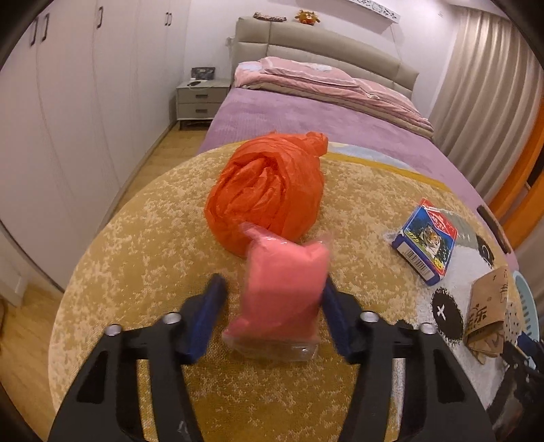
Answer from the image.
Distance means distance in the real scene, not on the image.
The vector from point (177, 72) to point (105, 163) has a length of 1239 mm.
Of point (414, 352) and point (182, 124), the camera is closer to point (414, 352).
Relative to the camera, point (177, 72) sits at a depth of 1392 mm.
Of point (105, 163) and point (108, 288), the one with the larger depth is point (105, 163).
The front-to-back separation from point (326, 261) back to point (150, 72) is 865 mm.
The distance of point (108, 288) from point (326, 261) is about 140 mm.
